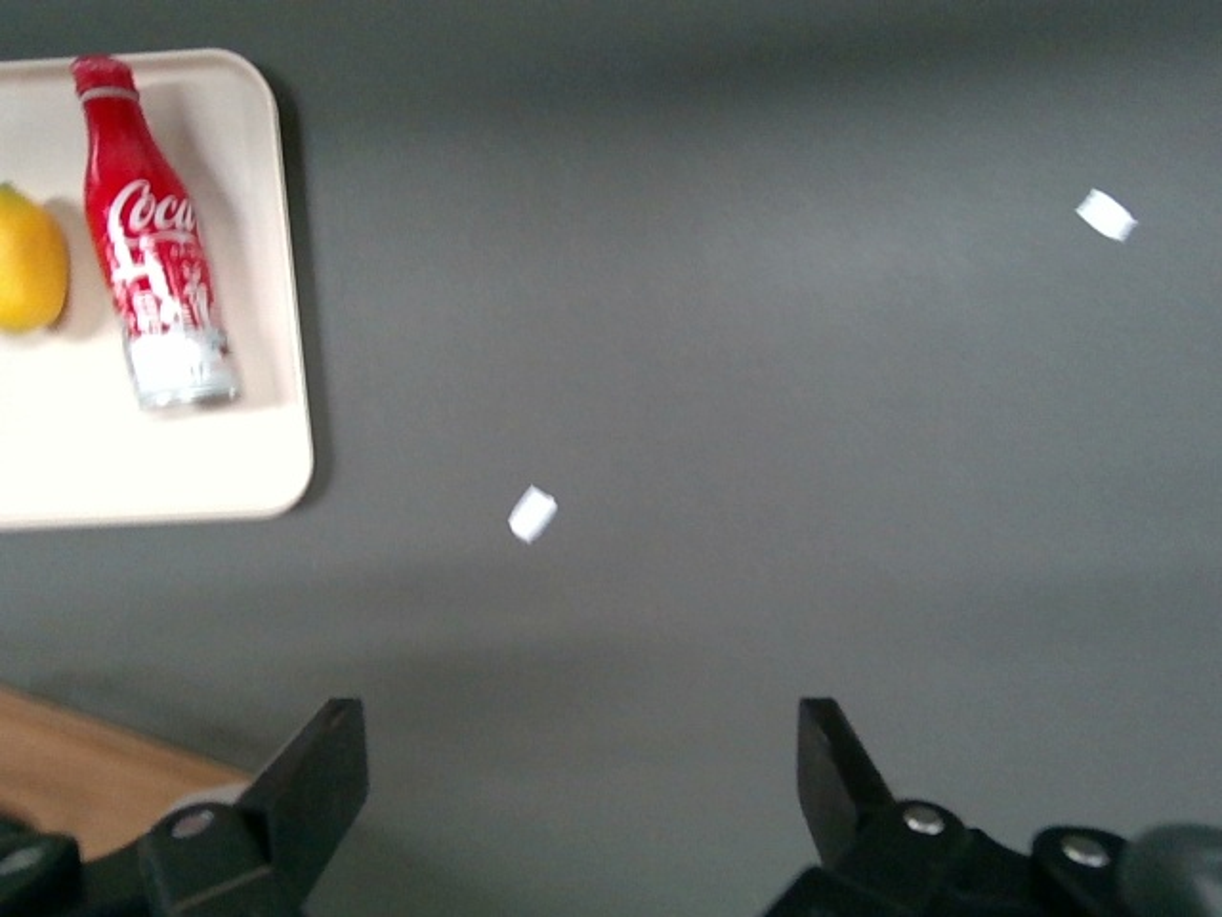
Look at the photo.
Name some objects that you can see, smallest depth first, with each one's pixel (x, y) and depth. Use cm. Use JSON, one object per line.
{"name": "red Coca-Cola bottle", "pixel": [140, 214], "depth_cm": 40.2}
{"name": "yellow lemon", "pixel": [33, 247], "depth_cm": 41.2}
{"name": "small white paper piece", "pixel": [1098, 209], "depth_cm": 42.7}
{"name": "small white paper piece", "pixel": [535, 509], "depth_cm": 45.5}
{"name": "white tray", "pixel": [77, 447], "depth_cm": 45.8}

